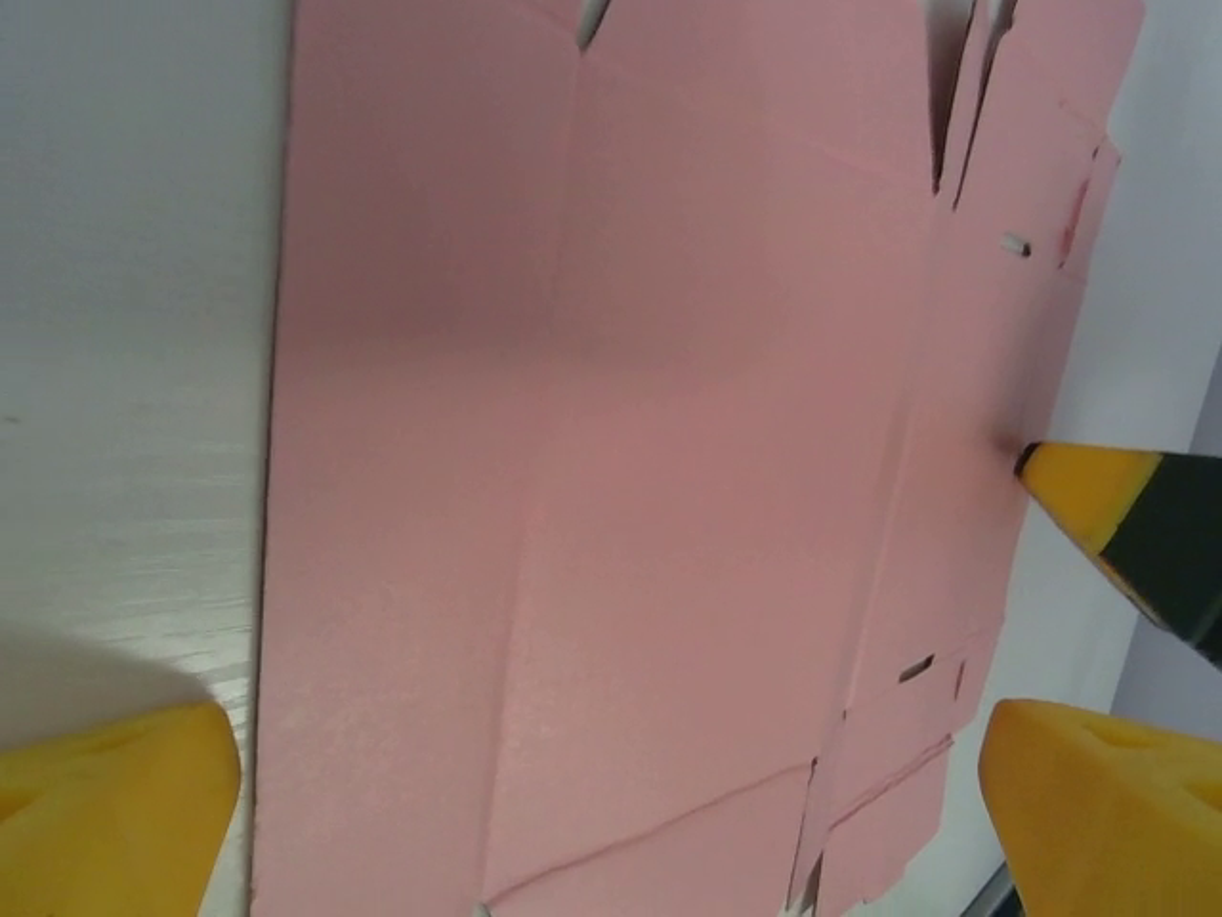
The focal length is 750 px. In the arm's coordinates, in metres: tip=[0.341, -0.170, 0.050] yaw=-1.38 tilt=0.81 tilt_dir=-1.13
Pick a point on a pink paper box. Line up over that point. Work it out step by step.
Pink paper box: pixel (669, 373)
Spot straight below the gripper: (467, 641)
Offset right in the image: about 0.044 m
Offset up in the image: about 0.036 m
Image right, in the arm's axes = (cos(yaw), sin(yaw)) = (cos(-1.38), sin(-1.38)) = (0.190, -0.982)
Image up, in the arm's axes = (-sin(yaw), cos(yaw)) = (0.982, 0.190)
Move = offset right * image right + offset up * image up = 0.044 * (0.190, -0.982) + 0.036 * (0.982, 0.190) = (0.044, -0.036) m
Target = tip + move = (0.341, -0.170) + (0.044, -0.036) = (0.385, -0.206) m
Length of the move = sqrt(0.044^2 + (-0.036)^2) = 0.057 m
Lined up before the move (within 0.02 m)? 0.057 >= 0.02, so no
